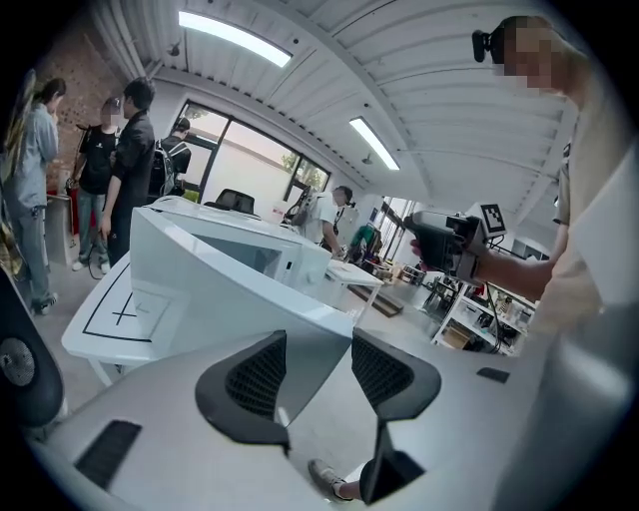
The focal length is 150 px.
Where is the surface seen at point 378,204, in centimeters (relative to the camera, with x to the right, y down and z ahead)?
(205.5, -181.7, 488.0)

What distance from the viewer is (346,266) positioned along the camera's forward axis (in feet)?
6.411

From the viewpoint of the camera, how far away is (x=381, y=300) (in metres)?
3.072

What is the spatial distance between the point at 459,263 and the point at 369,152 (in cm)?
333.0

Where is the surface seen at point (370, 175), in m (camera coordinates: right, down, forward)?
(1.380, -2.193, 3.662)

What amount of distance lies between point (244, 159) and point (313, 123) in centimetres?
152.5

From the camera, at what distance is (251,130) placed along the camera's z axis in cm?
237.1

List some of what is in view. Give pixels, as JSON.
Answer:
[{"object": "door", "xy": [230, 279]}]

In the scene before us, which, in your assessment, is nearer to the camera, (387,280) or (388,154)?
(388,154)

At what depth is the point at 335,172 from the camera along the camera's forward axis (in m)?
3.604

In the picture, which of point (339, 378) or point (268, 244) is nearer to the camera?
point (268, 244)

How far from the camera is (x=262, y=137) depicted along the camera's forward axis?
8.383 feet

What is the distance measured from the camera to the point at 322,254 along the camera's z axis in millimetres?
418

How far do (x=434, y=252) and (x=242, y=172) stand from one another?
345.0 cm

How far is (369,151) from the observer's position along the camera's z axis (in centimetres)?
259.6

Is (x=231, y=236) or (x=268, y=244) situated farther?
(x=268, y=244)

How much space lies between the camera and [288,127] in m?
2.410

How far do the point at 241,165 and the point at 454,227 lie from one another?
3487 millimetres
